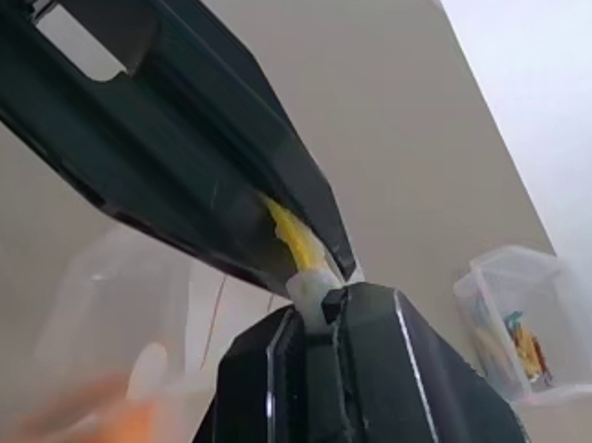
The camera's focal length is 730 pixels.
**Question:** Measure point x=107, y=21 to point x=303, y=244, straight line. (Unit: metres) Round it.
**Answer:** 0.05 metres

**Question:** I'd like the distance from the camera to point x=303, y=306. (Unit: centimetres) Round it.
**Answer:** 9 centimetres

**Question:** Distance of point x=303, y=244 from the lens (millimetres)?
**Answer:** 105 millimetres

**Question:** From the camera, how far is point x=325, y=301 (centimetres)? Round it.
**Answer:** 9 centimetres

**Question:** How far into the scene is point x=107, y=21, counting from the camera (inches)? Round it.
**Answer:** 5 inches

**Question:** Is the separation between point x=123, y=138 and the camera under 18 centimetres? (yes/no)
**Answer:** yes

